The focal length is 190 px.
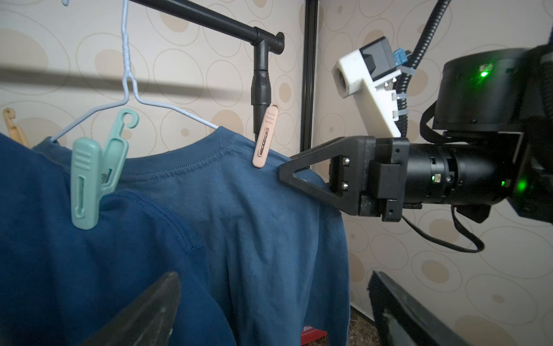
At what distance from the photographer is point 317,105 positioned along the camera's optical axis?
710mm

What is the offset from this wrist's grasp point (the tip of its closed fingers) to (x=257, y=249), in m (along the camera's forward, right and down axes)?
(0.110, -0.018, 0.026)

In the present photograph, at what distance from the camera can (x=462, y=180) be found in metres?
0.163

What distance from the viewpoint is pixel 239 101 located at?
1.762ft

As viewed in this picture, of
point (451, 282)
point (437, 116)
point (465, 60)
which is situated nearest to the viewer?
point (465, 60)

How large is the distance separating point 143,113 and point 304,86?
517 mm

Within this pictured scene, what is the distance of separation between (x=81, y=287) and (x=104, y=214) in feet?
0.139

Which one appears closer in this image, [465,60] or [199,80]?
[465,60]

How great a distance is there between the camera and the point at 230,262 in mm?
210

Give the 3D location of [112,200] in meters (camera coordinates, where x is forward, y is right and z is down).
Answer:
(0.124, -0.104, 0.017)

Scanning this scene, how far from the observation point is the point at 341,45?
0.619 m

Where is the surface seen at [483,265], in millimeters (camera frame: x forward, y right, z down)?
(445, 482, 201)

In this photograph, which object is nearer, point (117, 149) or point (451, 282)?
point (117, 149)

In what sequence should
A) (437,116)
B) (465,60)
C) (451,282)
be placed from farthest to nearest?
1. (451,282)
2. (437,116)
3. (465,60)

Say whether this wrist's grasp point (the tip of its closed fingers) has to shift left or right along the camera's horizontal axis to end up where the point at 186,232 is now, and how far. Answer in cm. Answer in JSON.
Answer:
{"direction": "left", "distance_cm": 5.9}

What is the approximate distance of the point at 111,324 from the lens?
0.209ft

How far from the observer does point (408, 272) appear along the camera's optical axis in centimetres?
56.1

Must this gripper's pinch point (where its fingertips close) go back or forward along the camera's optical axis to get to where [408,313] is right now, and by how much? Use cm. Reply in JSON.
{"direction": "back", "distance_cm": 2.7}

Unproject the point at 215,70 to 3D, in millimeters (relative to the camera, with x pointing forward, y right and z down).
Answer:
(474, -146, -235)

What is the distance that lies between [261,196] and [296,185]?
0.129ft

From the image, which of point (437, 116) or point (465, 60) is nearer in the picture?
point (465, 60)

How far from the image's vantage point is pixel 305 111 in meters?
0.718

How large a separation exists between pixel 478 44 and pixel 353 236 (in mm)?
553

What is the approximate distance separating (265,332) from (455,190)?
0.219 m

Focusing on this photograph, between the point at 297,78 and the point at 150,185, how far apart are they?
62.0cm

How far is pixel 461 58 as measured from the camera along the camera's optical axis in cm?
15.8

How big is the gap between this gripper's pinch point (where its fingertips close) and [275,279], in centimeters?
12.4
